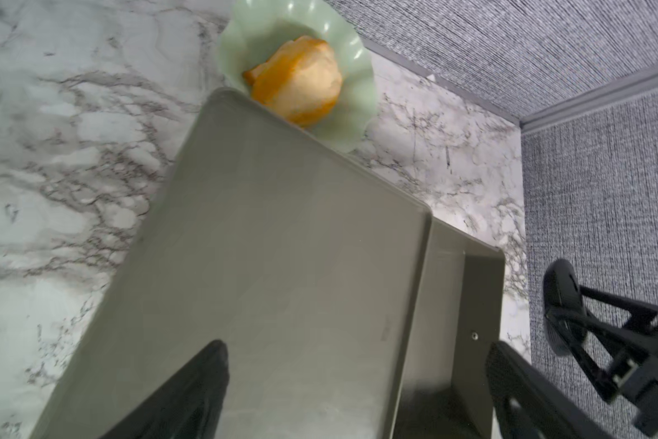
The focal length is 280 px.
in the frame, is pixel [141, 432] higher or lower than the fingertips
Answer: lower
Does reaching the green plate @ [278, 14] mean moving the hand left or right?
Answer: left
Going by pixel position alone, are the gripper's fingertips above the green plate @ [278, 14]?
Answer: no
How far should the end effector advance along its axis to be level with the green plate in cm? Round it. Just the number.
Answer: 38
